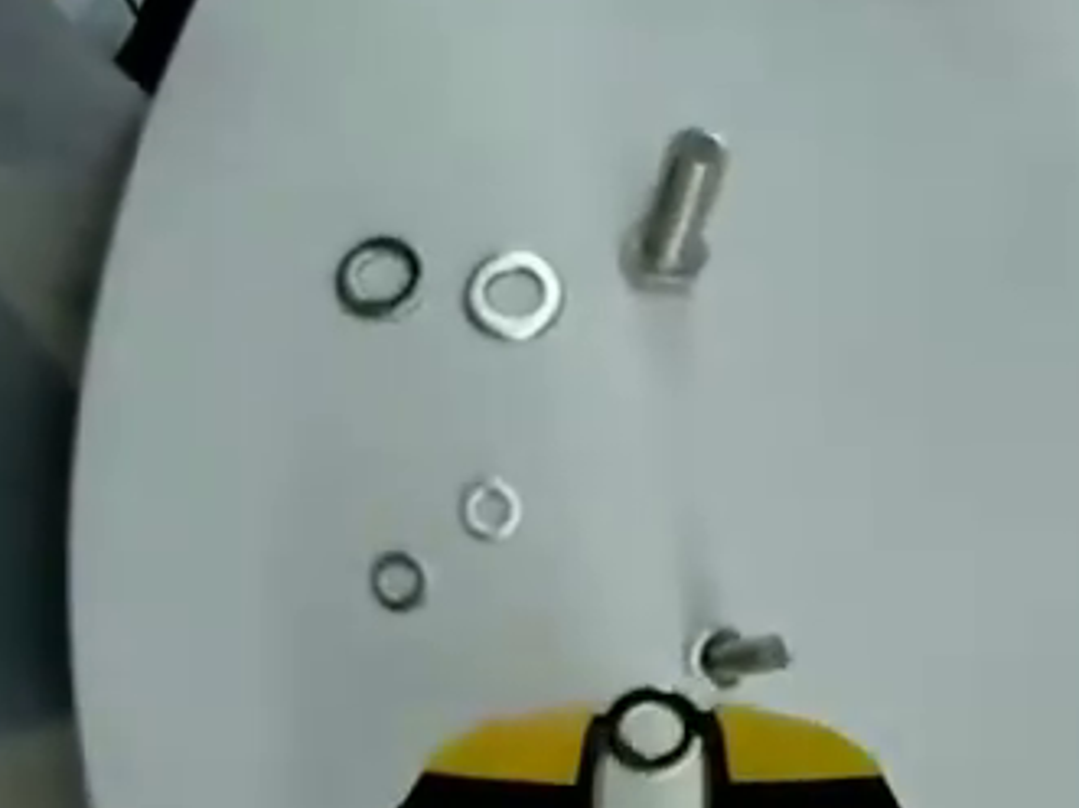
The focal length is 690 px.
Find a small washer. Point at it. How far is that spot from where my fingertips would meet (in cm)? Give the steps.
Where the fingertips would meet: pixel (650, 723), depth ≈ 12.5 cm
Small washer: pixel (516, 265), depth ≈ 24.8 cm
Ahead = object depth − fingertip depth = 24.8 − 12.5 = 12.3 cm
Right of the fingertips ≈ -4.5 cm
Down from the fingertips ≈ -11.4 cm
Straight-line distance = √(ahead² + right² + down²) = √(12.3² + (-4.5)² + (-11.4)²) = 17.4 cm
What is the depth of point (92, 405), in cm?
20.5
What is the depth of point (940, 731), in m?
0.21
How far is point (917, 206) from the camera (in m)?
0.29
